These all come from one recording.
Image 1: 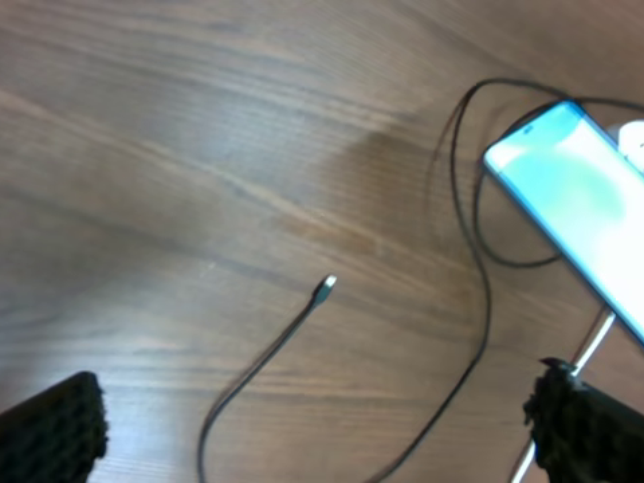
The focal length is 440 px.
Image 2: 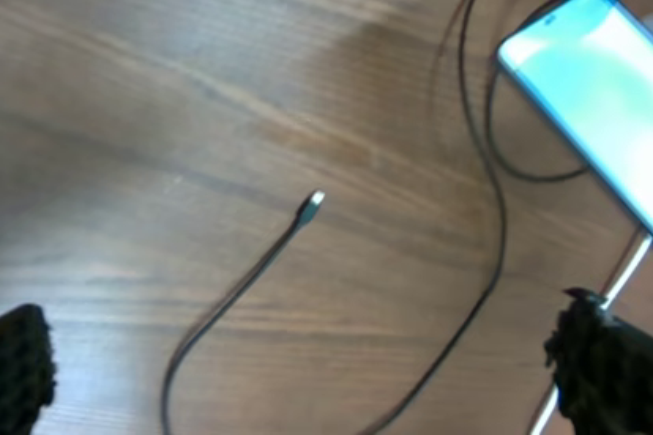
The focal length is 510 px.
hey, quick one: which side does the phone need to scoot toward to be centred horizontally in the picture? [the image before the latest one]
left
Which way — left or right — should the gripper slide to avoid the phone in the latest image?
left
